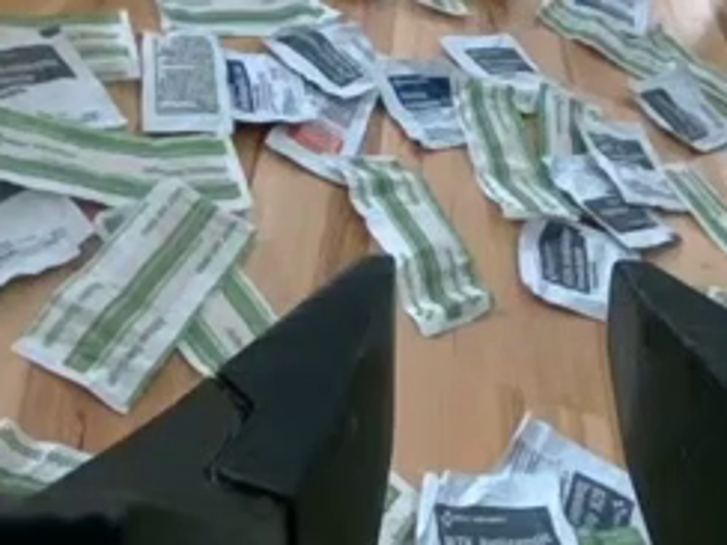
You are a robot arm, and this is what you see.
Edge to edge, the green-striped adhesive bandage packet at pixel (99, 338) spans 0.03 metres.
